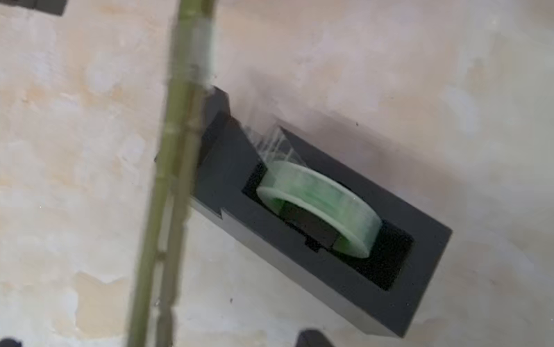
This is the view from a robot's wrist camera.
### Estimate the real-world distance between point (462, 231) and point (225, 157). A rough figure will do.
127 millimetres

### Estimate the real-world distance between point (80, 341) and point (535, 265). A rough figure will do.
221 millimetres

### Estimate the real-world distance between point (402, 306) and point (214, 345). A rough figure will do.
93 millimetres

